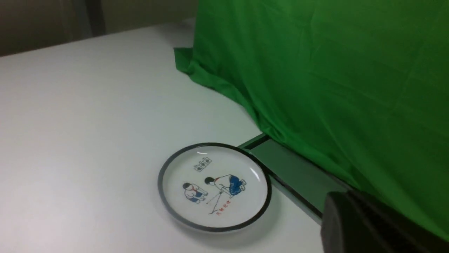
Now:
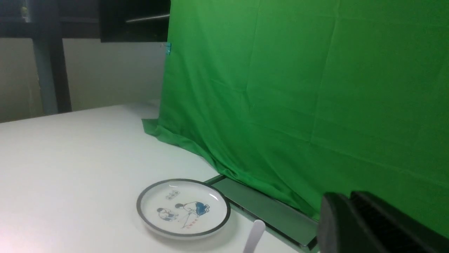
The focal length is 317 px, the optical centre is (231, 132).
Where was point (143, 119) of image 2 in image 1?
[176, 48]
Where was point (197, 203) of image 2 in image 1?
[231, 178]
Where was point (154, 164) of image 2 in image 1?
[183, 115]
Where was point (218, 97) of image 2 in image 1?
[266, 31]
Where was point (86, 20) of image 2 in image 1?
out of view
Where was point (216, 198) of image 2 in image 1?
[256, 173]
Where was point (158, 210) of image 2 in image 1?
[183, 186]
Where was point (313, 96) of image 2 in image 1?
[412, 46]
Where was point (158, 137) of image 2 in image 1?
[191, 76]
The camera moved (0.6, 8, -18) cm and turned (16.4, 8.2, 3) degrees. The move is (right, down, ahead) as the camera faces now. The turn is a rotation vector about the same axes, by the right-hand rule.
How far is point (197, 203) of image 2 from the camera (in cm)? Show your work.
Same point in image 1: (231, 178)
Lens distortion: small
Corrected for the turn = (231, 178) rotated by (-16.4, -8.2, -3) degrees = (188, 280)
Disparity in y = 280 - 203 = 77 px
Pixels from centre = 280 - 132 = 148 px
Depth = (focal length · move down - pixels from centre · move ahead) / disparity = (317 · 8 - 148 · (-18)) / 77 = (2536 - (-2664)) / 77 = 5200 / 77 = 67.5 cm
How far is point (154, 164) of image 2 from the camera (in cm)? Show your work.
Same point in image 1: (183, 115)
Lens distortion: small
Corrected for the turn = (183, 115) rotated by (-16.4, -8.2, -3) degrees = (134, 212)
Disparity in y = 212 - 164 = 48 px
Pixels from centre = 212 - 132 = 80 px
Depth = (focal length · move down - pixels from centre · move ahead) / disparity = (317 · 8 - 80 · (-18)) / 48 = (2536 - (-1440)) / 48 = 3976 / 48 = 82.8 cm
